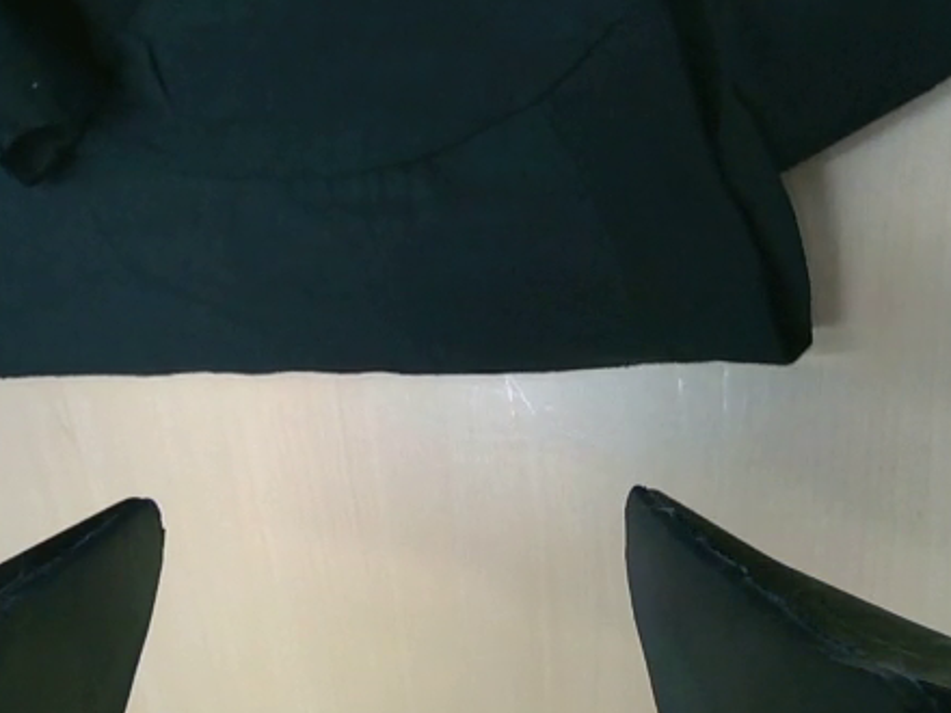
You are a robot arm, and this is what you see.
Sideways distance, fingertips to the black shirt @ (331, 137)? left: 1.8 centimeters
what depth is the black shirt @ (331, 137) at about 22.5 centimeters
